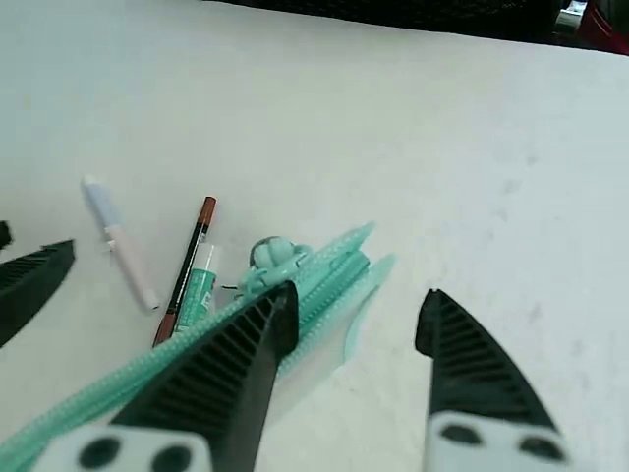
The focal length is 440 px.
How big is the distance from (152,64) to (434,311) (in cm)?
31.0

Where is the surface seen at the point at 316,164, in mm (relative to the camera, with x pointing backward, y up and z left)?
(-314, 51, 6)

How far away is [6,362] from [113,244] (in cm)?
10.4

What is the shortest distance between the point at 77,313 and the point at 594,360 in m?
0.336

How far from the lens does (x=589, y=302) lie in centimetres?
28.3

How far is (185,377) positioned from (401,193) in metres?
0.233

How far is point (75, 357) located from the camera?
294 mm

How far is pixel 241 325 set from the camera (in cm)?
11.6

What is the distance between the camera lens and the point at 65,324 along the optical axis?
299mm

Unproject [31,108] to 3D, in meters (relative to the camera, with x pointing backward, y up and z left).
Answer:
(-0.337, 0.097, 0.223)

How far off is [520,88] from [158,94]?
0.869 ft

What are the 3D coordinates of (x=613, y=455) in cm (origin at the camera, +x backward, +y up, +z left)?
(-26.3, -13.1, -17.2)

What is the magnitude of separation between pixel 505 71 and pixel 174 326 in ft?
0.959

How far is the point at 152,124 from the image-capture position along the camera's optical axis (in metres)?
0.329

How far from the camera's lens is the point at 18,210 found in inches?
12.57

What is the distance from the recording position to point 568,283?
286mm

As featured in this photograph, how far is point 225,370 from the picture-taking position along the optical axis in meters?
0.099

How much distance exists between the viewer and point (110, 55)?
1.125ft
